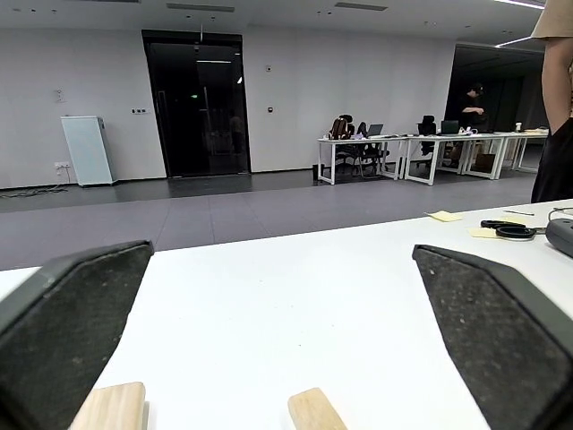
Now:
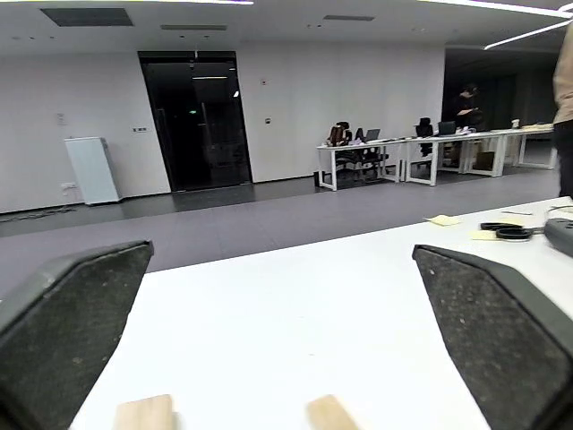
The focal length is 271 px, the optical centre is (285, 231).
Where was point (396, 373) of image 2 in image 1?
[388, 369]
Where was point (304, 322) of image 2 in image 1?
[294, 311]
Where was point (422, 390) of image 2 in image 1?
[415, 388]
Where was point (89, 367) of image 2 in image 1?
on the gripper
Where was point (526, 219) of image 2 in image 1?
[529, 219]
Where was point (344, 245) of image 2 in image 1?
[340, 236]
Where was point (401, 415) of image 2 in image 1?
[392, 414]
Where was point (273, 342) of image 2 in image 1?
[259, 331]
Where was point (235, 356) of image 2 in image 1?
[218, 344]
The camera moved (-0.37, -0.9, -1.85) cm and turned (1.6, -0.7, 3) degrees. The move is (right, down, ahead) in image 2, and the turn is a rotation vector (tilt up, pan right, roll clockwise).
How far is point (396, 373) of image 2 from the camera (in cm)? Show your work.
Match in image 1: (388, 369)
Lens distortion: small
Without the rotation = (388, 369) rotated by (-1.6, 0.7, -3) degrees = (401, 374)
Disparity in x = 401 − 396 = 5 px, too small to triangulate
Depth ≈ 21.4 cm
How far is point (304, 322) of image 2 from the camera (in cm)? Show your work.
Match in image 1: (294, 311)
Lens distortion: small
Without the rotation = (294, 311) rotated by (-1.6, 0.7, -3) degrees = (302, 319)
Disparity in y = 319 − 322 = -3 px, too small to triangulate
Depth ≈ 28.2 cm
